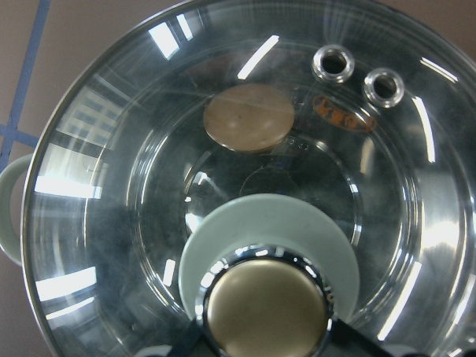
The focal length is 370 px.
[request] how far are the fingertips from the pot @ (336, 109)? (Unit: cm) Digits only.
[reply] 13.9
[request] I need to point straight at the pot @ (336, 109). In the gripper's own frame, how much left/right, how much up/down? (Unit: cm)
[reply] right: 5.2 and up: 9.9
